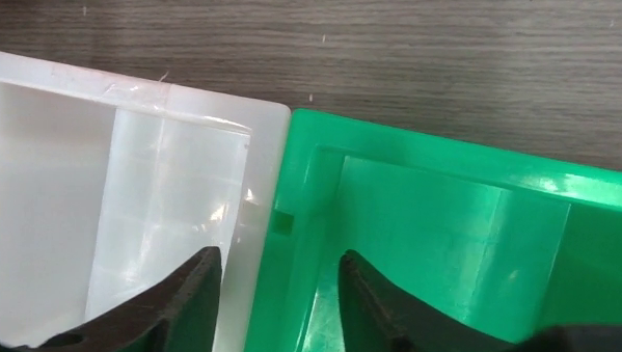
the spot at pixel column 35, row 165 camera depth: 16.9 cm
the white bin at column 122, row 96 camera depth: 12.8 cm
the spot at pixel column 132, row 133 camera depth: 22.5 cm
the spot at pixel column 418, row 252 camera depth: 19.8 cm
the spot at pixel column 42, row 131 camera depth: 16.7 cm
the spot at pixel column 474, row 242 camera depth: 19.5 cm
